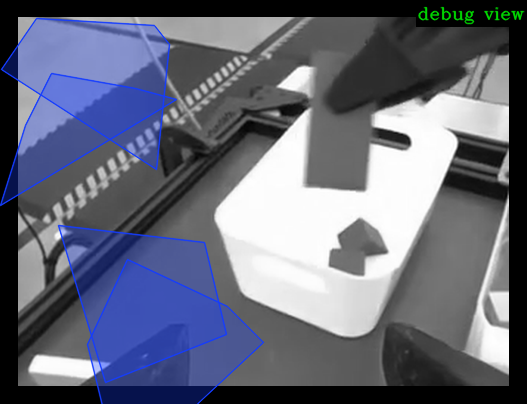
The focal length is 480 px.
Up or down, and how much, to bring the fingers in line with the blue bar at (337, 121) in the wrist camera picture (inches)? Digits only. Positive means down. -1.7
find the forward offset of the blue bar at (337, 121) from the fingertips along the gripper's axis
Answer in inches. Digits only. 5.3
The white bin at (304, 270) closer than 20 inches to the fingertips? Yep
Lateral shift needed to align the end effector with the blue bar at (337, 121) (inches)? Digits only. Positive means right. 1.3
